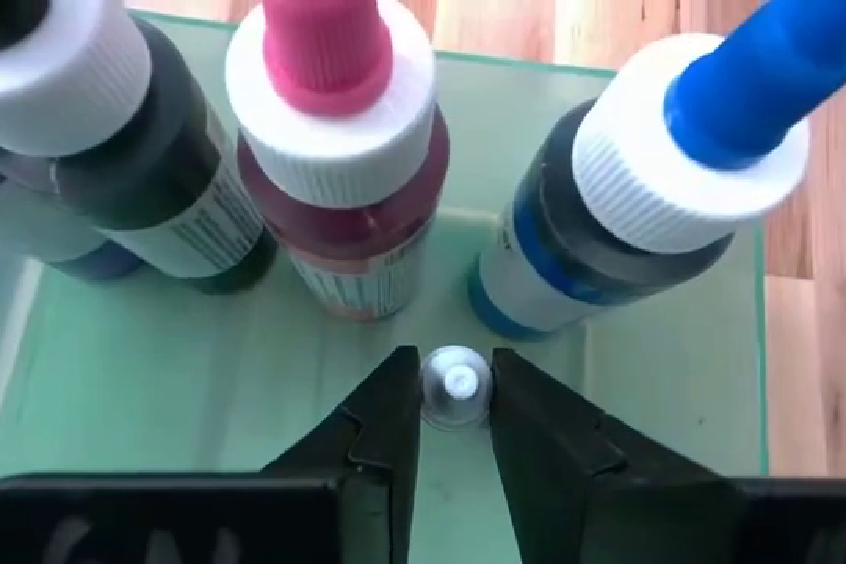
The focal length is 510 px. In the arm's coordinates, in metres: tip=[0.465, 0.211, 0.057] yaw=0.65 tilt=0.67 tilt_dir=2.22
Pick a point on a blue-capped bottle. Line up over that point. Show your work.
Blue-capped bottle: at (641, 179)
Spot straight below the gripper: (464, 374)
Offset right in the image ≈ 0.019 m
Offset up in the image ≈ 0.016 m
Image right, in the arm's axes = (cos(yaw), sin(yaw)) = (cos(0.65), sin(0.65)) = (0.796, 0.605)
Image up, in the arm's axes = (-sin(yaw), cos(yaw)) = (-0.605, 0.796)
Move = offset right × image right + offset up × image up = 0.019 × (0.796, 0.605) + 0.016 × (-0.605, 0.796) = (0.005, 0.024) m
New position = tip + move = (0.465, 0.211) + (0.005, 0.024) = (0.470, 0.235) m
Distance to move = √(0.005² + 0.024²) = 0.025 m
Lined up to begin with (within 0.02 m)? 0.025 ≥ 0.02, so no
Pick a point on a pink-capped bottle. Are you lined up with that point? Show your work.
Pink-capped bottle: at (343, 154)
Spot straight below the gripper: (464, 374)
Offset right in the image ≈ -0.019 m
Offset up in the image ≈ 0.018 m
Image right, in the arm's axes = (cos(yaw), sin(yaw)) = (cos(0.65), sin(0.65)) = (0.796, 0.605)
Image up, in the arm's axes = (-sin(yaw), cos(yaw)) = (-0.605, 0.796)
Move = offset right × image right + offset up × image up = -0.019 × (0.796, 0.605) + 0.018 × (-0.605, 0.796) = (-0.026, 0.003) m
New position = tip + move = (0.465, 0.211) + (-0.026, 0.003) = (0.439, 0.214) m
Distance to move = √((-0.026)² + 0.003²) = 0.026 m
Lined up (within 0.02 m)? 0.026 ≥ 0.02, so no
